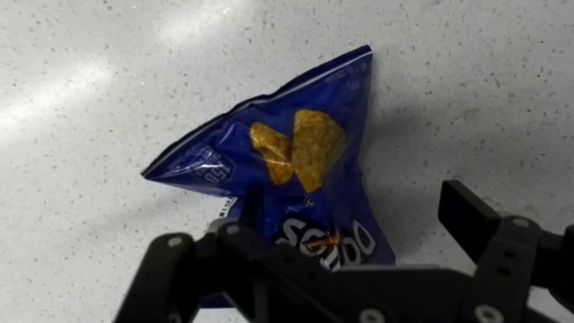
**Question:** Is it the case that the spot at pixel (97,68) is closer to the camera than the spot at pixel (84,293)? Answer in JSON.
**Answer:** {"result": true}

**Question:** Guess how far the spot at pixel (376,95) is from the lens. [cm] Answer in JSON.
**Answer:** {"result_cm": 20.8}

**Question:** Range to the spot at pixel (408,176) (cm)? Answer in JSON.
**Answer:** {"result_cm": 21.9}

